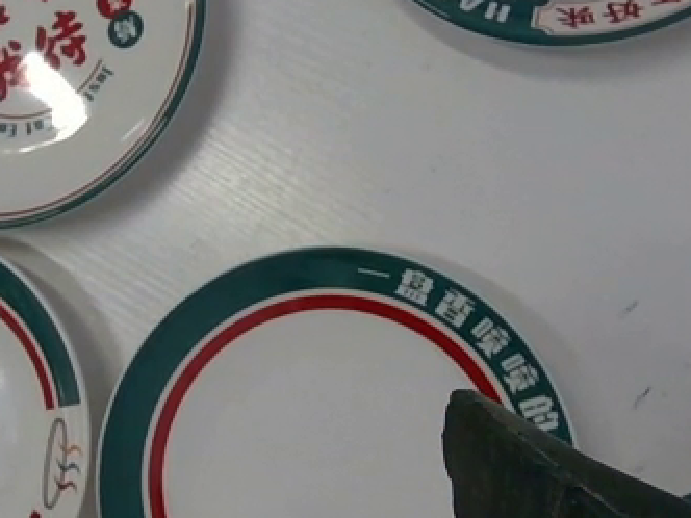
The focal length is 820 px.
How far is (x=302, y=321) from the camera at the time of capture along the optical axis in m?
0.35

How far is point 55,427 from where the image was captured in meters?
0.36

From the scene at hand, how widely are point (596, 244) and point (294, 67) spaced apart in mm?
151

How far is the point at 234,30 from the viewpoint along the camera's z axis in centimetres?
38.1

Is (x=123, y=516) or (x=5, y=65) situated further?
(x=5, y=65)

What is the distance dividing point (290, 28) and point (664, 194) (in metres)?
0.17

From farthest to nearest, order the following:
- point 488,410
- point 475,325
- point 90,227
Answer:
point 90,227 → point 475,325 → point 488,410

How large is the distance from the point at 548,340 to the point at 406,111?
0.12m

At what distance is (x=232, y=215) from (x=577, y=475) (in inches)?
11.12

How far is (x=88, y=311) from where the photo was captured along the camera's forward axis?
371 millimetres

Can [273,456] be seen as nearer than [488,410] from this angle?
No

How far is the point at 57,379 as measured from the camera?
35.7 centimetres

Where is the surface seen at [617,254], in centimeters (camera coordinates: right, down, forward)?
(10.9, -0.1, 35.1)

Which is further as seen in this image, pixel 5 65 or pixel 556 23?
pixel 5 65

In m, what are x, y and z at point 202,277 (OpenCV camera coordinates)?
(-0.065, 0.009, 0.367)

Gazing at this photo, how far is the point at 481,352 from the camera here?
338 millimetres

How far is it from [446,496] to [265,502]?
7.6 cm

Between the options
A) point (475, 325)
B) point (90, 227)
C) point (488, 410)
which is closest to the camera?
point (488, 410)

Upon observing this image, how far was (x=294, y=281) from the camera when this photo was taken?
34.9 centimetres

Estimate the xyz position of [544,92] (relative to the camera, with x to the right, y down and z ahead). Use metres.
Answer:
(0.082, -0.070, 0.363)

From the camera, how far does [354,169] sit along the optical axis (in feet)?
1.20

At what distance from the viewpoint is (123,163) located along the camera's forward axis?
36.1 cm

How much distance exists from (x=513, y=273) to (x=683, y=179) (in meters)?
0.08
